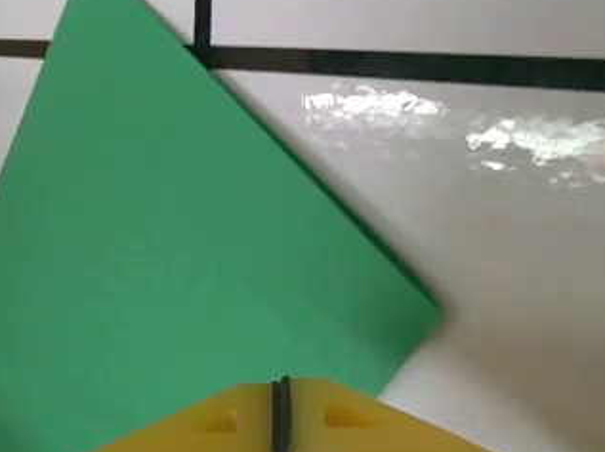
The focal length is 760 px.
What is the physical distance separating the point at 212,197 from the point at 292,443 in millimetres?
60

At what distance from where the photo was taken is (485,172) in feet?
0.325

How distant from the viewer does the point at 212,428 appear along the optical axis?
0.081 metres

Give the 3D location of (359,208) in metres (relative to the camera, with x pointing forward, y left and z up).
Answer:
(0.111, -0.008, 0.003)

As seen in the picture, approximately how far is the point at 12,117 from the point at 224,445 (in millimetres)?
112

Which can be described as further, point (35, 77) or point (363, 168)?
point (35, 77)

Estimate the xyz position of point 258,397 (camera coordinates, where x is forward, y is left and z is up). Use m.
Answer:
(0.087, 0.005, -0.019)

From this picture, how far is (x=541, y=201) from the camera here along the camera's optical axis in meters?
0.095

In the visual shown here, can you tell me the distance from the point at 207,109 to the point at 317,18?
2.7 cm

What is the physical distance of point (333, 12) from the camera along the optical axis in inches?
4.29

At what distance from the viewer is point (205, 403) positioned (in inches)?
3.34

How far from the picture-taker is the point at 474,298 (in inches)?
4.04

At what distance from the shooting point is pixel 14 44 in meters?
0.158

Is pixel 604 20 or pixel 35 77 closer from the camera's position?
pixel 604 20

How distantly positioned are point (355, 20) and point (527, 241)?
0.128 feet

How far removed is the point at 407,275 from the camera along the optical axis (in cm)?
10.8

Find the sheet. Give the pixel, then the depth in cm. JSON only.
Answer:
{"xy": [132, 275], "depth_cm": 14.3}

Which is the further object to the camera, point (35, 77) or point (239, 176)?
point (35, 77)
